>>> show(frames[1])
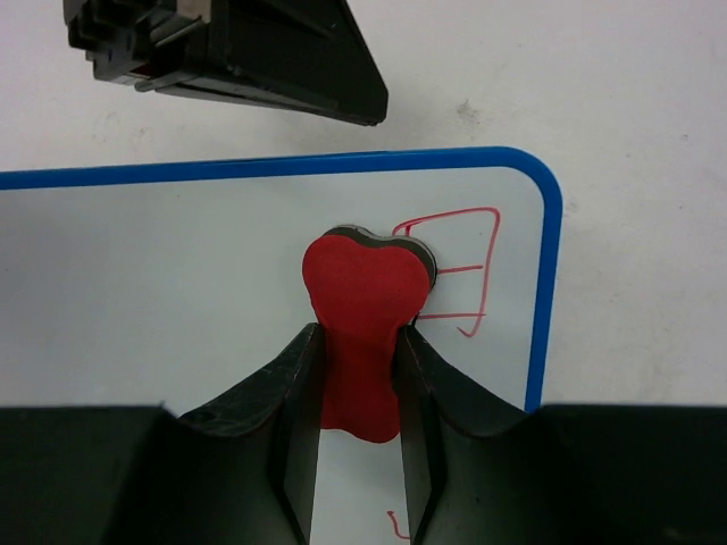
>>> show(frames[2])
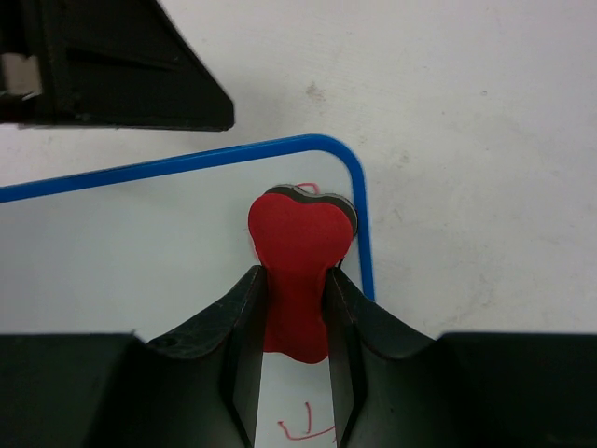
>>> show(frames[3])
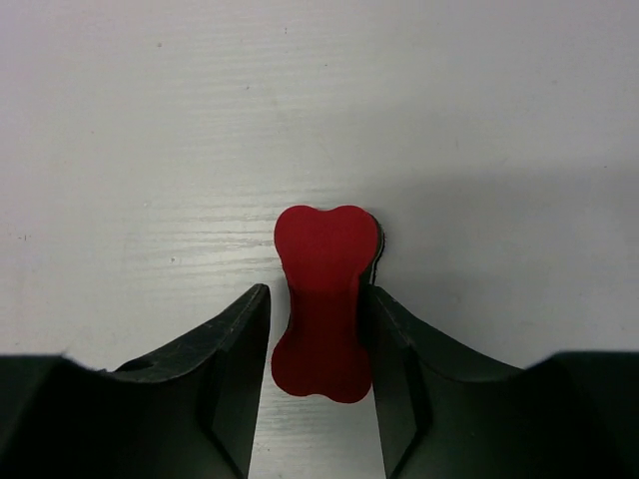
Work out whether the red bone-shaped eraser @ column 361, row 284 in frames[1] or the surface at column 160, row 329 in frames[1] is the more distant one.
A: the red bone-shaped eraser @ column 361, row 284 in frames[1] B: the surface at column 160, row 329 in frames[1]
B
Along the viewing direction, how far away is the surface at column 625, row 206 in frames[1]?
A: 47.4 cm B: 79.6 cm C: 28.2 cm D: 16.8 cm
C
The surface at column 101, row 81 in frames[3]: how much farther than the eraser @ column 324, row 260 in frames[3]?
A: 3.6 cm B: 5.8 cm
A
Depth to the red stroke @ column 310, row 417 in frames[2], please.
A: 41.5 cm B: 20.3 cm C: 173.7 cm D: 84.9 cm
B
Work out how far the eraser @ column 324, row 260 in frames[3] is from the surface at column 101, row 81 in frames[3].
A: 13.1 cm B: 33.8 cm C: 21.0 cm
A
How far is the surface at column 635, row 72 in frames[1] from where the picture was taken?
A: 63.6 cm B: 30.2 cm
B
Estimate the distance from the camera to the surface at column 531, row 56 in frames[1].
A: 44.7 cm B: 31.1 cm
B
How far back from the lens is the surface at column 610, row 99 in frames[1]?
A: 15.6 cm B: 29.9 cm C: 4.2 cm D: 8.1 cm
B
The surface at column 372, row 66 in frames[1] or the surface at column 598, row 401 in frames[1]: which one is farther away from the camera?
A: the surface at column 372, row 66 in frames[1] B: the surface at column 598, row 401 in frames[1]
B
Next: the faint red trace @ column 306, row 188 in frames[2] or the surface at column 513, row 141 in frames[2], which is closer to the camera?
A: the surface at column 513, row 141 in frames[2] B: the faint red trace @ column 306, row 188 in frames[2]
B
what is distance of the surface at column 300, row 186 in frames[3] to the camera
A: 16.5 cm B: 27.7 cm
A
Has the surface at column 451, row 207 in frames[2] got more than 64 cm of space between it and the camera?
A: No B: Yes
A
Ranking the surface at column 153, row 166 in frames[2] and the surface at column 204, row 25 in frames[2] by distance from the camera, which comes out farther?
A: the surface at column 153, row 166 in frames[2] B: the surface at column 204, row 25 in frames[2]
B
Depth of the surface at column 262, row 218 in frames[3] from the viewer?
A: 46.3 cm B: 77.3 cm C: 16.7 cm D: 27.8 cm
C
